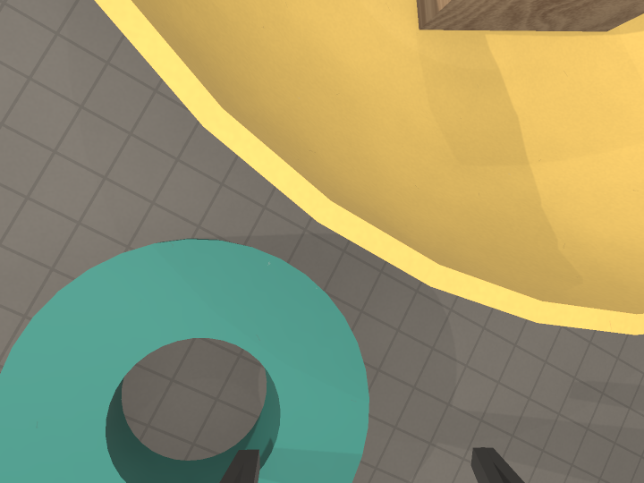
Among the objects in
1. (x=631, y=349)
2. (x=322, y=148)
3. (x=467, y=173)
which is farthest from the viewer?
(x=631, y=349)

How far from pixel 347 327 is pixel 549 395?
0.073 m

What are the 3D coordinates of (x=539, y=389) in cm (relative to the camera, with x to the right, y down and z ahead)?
(6.0, 4.1, 13.2)

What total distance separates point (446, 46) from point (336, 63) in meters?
0.032

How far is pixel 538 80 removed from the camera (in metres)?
0.125

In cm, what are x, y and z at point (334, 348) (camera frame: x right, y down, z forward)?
(0.2, 2.2, 9.7)

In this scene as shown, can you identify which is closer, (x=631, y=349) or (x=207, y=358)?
(x=207, y=358)

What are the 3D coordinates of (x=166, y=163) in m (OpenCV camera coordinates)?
(-0.035, -0.017, 0.106)

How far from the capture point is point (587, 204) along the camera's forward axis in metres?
0.103

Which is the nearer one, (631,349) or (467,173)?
(467,173)

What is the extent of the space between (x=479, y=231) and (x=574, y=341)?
0.070 meters

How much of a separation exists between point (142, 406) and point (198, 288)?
36 millimetres

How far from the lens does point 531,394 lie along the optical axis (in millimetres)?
131

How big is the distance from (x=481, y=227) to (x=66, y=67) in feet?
0.300

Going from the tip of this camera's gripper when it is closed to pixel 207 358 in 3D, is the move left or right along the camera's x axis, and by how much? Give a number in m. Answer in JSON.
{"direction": "left", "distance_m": 0.035}

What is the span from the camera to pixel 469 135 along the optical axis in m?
0.114

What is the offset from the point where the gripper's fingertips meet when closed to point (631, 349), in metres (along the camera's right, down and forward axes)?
(0.082, -0.011, 0.047)

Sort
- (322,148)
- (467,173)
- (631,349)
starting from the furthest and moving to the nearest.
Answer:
(631,349) > (467,173) > (322,148)

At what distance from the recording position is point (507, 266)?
0.077 meters

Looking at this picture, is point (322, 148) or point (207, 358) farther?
point (207, 358)

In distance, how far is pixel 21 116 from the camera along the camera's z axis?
9.9 centimetres

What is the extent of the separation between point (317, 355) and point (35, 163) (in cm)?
7.1

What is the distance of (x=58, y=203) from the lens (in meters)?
0.101

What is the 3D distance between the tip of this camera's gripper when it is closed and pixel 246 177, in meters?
0.065

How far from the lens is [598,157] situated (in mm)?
114

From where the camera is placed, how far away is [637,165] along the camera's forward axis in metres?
0.112
